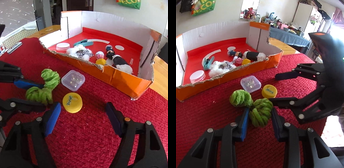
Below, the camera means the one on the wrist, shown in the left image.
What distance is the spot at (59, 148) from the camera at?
I'd estimate 6.8 centimeters.
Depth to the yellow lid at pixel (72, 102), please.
Roughly 9.4 centimeters from the viewpoint.
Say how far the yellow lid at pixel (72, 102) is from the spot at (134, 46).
Roughly 23.1 centimeters in a straight line.
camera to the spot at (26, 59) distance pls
The depth is 16.9 centimeters.
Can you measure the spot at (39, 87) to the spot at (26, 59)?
13.4 centimeters or so.
